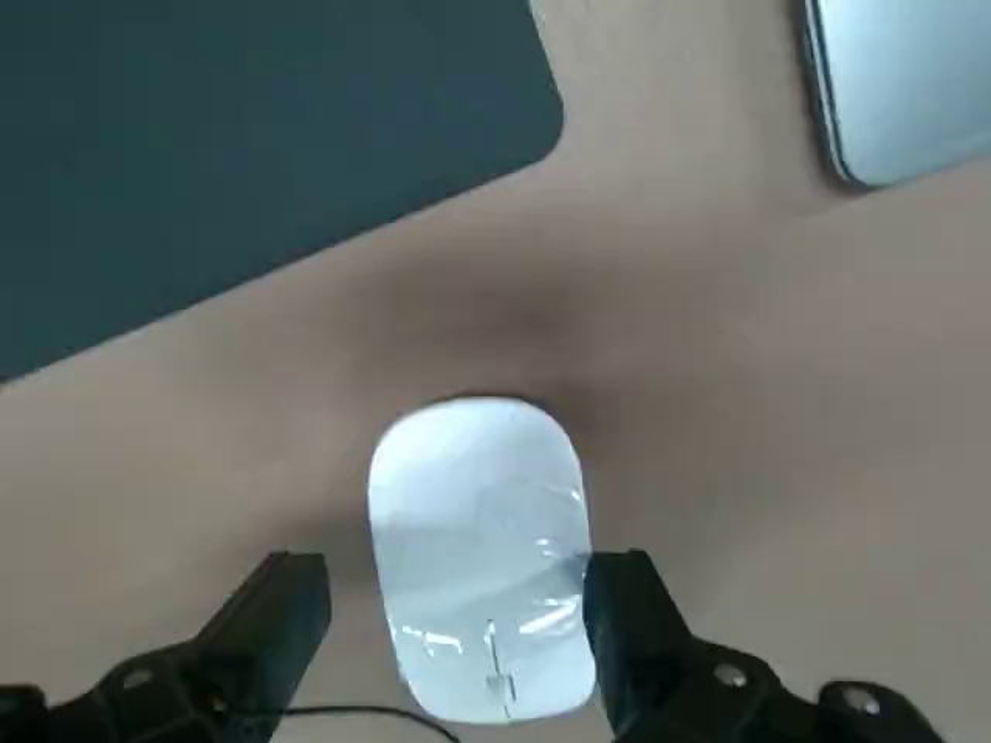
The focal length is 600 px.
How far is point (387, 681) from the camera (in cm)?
19.8
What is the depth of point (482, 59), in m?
0.14
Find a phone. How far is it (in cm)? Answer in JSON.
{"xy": [900, 70], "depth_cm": 13.0}
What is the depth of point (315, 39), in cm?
13.7
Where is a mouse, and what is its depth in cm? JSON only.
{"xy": [476, 488], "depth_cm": 15.6}
